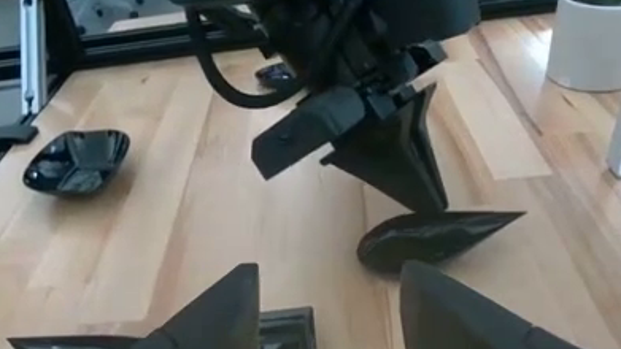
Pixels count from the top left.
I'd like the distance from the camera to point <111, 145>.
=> roughly 43.9 centimetres
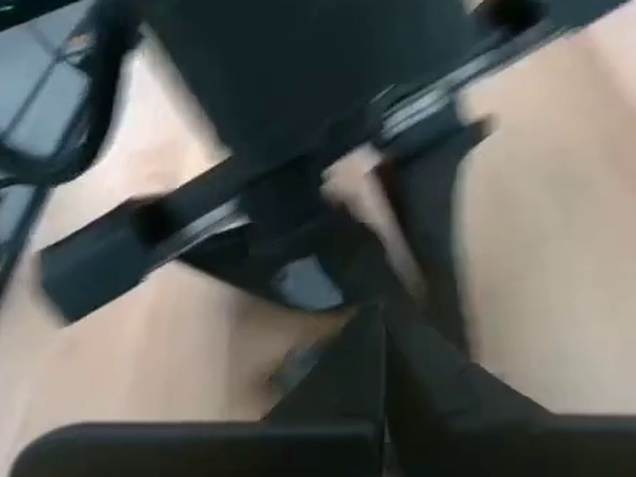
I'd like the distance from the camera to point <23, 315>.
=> roughly 25.2 centimetres
